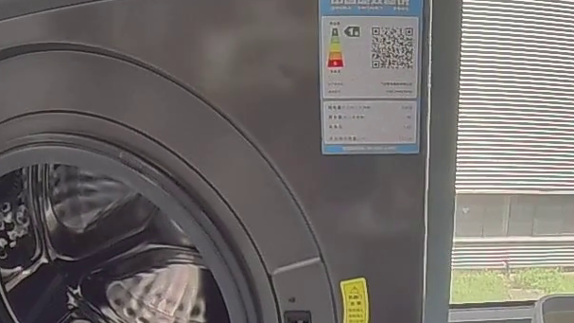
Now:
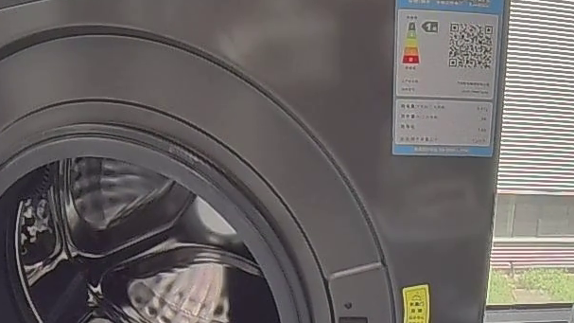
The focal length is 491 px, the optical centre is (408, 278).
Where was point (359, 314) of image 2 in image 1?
[303, 308]
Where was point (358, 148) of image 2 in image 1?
[292, 149]
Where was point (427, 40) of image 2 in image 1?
[350, 44]
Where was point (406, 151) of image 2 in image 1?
[335, 150]
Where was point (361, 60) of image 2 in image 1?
[290, 66]
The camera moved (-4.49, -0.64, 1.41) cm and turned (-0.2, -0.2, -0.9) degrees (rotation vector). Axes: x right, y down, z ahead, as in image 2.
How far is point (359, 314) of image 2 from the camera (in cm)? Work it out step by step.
Same point in image 1: (303, 308)
Lens distortion: small
Corrected for the turn = (303, 308) rotated by (0.2, 0.2, 0.9) degrees = (304, 305)
Shift in x = 304 - 359 = -55 px
Pixels from centre = 304 - 408 = -104 px
Depth = (focal length * move right - pixels from centre * move ahead) / shift = (491 * (-4.49) - (-104) * 1.41) / (-55) = (-2204.59 - (-146.64)) / (-55) = -2057.95 / (-55) = 37.4 cm
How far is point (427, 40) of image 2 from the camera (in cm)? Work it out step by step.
Same point in image 1: (350, 44)
Lens distortion: too large to triangulate
Estimated depth ~ 28.4 cm
